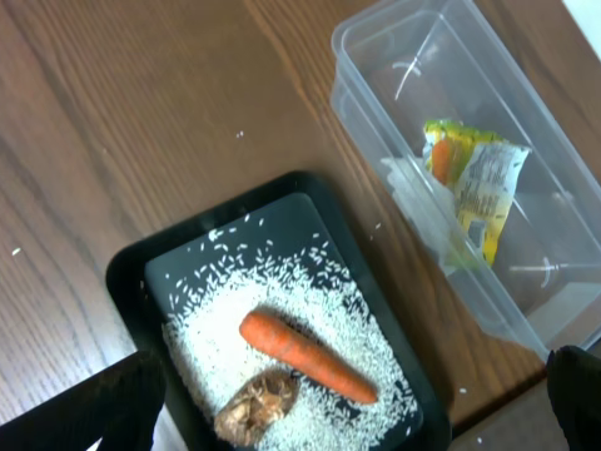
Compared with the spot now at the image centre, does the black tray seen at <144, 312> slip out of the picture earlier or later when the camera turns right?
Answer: Earlier.
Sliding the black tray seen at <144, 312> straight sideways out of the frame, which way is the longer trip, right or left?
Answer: Right.
